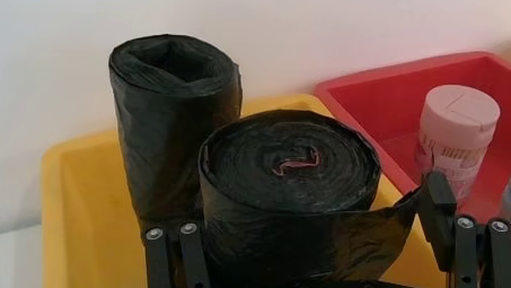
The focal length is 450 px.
Prompt: Quick check: width of the pink lid?
Response: It measures about 48 mm.

Prompt: Please compare the garbage bag seen at 175,85 and the pink lid and say which is nearer to the camera.
Response: It looks like the garbage bag is nearer.

